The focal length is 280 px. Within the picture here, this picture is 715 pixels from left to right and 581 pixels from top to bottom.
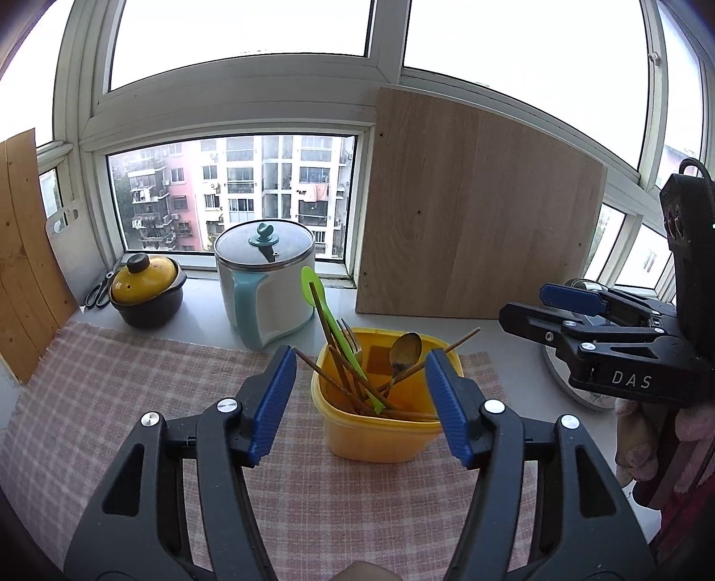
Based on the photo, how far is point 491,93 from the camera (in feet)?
1.357

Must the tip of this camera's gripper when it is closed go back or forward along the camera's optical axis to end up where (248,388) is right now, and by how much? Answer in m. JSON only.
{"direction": "back", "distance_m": 0.046}

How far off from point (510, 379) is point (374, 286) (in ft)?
1.011

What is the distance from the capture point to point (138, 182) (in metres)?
0.478

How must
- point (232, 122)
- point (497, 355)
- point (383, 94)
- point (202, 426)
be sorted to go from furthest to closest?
point (497, 355) > point (232, 122) > point (383, 94) > point (202, 426)

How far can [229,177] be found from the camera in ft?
1.683

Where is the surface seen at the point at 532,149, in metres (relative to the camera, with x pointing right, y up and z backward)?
(0.326, 0.250, -0.397)

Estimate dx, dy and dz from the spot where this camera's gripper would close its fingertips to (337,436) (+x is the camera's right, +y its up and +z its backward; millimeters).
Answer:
(-22, -126, -124)

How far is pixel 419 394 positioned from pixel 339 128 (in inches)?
17.58

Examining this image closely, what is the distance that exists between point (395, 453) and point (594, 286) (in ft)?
1.761

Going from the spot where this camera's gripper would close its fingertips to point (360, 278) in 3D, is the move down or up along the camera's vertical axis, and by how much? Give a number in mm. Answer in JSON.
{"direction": "up", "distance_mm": 42}

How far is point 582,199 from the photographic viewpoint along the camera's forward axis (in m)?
0.437

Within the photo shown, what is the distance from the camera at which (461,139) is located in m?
0.396

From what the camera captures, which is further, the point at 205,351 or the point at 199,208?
the point at 199,208

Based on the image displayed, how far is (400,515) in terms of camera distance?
0.232 metres

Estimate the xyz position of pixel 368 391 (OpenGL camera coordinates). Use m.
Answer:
(0.011, -0.116, -0.277)

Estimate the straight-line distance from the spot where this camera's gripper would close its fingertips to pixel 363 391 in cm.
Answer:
17.4

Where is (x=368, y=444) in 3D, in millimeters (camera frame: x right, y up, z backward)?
(9, -166, -247)

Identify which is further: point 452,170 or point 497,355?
point 497,355

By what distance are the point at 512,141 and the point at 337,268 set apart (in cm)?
45.8

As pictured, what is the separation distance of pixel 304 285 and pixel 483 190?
0.368 meters

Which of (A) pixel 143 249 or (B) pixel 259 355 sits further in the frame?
(A) pixel 143 249

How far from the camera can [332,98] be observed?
380 mm

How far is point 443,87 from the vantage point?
0.409 m

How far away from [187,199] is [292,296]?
14.90 inches

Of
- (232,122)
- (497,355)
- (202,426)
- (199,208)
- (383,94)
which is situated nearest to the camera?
(202,426)

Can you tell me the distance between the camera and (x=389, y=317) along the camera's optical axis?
534 mm
